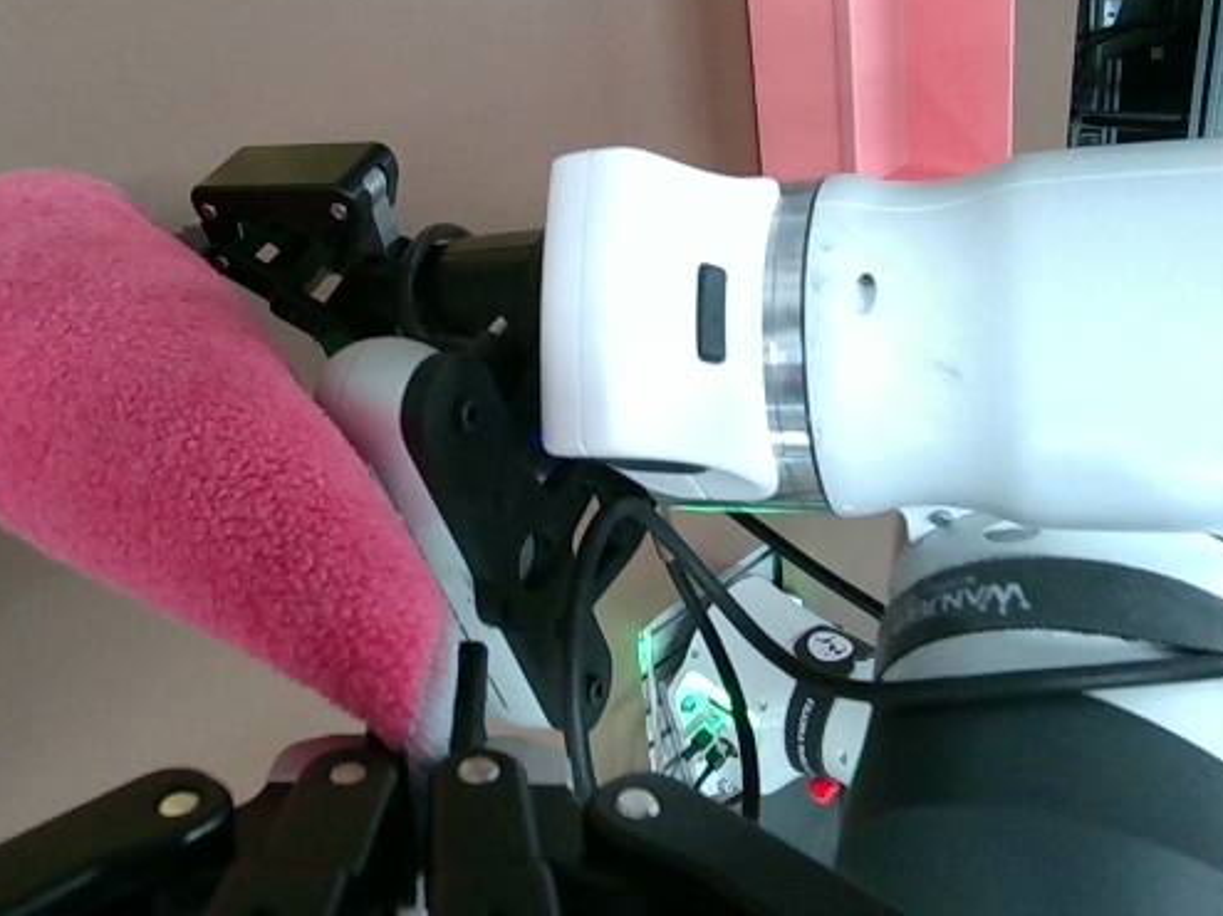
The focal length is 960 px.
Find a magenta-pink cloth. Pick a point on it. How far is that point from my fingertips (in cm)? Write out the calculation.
Where the fingertips would meet: at (435, 695), depth ≈ 16.4 cm
Magenta-pink cloth: at (11, 328), depth ≈ 15.7 cm
Ahead = object depth − fingertip depth = 15.7 − 16.4 = -0.7 cm
Right of the fingertips ≈ -6.9 cm
Down from the fingertips ≈ -6.3 cm
Straight-line distance = √(ahead² + right² + down²) = √((-0.7)² + (-6.9)² + (-6.3)²) = 9.4 cm
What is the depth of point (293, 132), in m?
0.562
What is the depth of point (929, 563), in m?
0.296
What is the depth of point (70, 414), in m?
0.150
